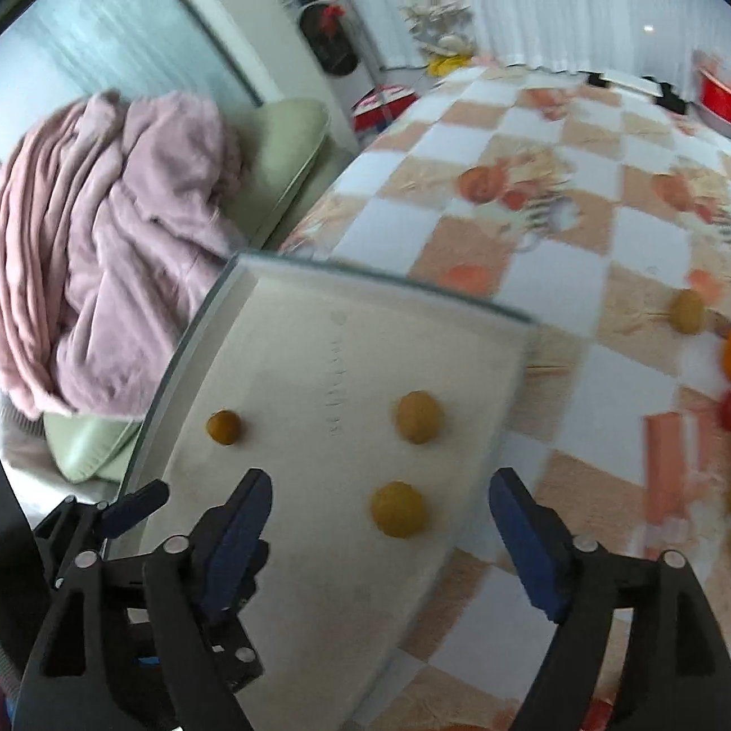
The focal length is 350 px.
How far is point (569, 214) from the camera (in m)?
0.199
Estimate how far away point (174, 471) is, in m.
0.220
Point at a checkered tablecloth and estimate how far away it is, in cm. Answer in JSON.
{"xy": [585, 237], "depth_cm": 19.0}
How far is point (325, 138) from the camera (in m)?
0.608
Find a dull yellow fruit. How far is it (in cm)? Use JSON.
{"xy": [398, 509], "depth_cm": 14.8}
